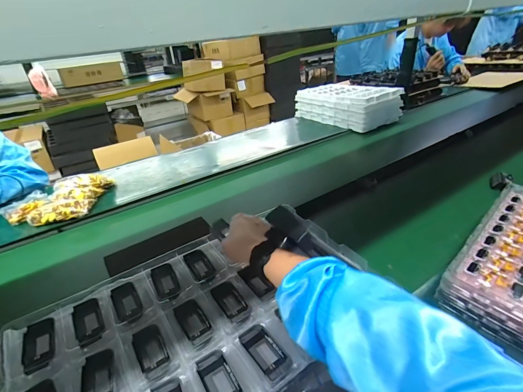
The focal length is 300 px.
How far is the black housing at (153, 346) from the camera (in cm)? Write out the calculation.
Edge pixels: (142, 329), (157, 368)
Physical size ~ 5.7 cm
Size in pixels = sqrt((157 - 142)**2 + (368 - 329)**2) = 42 px
Distance from the camera = focal length * physical size / size in pixels = 300 * 5.7 / 42 = 40.7 cm
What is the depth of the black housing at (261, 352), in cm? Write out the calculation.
Edge pixels: (247, 330), (283, 375)
Physical size ~ 7.6 cm
Size in pixels = sqrt((283 - 247)**2 + (375 - 330)**2) = 58 px
Distance from the camera = focal length * physical size / size in pixels = 300 * 7.6 / 58 = 39.3 cm
